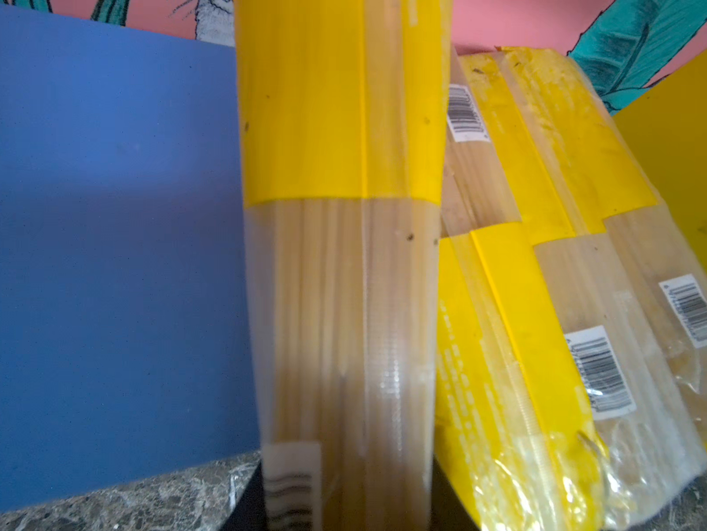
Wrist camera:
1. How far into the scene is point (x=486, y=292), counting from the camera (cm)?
13.5 centimetres
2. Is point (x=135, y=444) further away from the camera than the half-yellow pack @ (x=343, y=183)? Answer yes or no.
yes
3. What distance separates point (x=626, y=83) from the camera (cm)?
38.7 centimetres
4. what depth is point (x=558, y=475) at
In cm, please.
11.7 centimetres
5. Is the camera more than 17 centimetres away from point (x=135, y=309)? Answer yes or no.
no
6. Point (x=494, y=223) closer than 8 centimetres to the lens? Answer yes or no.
no
